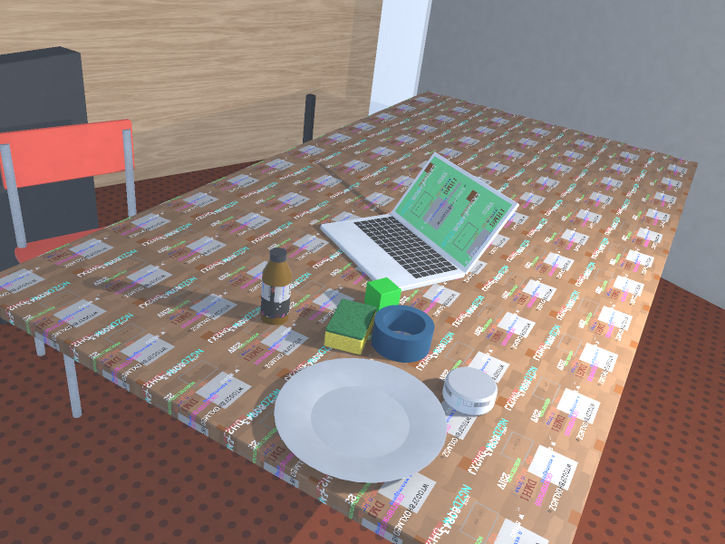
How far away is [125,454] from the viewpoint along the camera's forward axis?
6.635 feet

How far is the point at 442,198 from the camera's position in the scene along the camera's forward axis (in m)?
1.49

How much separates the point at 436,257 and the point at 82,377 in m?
1.52

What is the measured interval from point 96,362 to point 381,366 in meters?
0.46

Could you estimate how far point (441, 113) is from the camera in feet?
7.92

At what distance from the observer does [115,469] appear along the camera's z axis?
1970mm

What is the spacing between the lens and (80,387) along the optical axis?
2.25 m

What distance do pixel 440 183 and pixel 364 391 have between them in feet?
2.15

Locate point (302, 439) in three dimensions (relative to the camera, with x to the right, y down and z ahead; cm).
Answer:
(-8.6, 23.9, 91.0)

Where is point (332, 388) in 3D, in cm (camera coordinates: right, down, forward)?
(-4.9, 18.6, 101.9)

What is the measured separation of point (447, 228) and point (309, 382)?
22.98 inches

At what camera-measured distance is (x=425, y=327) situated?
1.12 metres

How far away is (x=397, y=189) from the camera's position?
1.74 meters

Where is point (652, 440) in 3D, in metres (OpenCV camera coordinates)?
(1.077, 0.625, 2.370)

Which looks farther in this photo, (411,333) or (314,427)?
(411,333)

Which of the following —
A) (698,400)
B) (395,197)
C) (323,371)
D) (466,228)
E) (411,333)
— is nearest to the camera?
(323,371)

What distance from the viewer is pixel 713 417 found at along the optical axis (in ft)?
8.28

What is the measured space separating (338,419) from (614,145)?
180.6 cm

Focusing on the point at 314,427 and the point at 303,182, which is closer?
the point at 314,427

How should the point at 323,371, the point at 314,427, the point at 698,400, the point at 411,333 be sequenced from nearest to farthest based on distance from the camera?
1. the point at 314,427
2. the point at 323,371
3. the point at 411,333
4. the point at 698,400

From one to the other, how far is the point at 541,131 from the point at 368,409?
170.4cm

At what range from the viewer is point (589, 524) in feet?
6.58
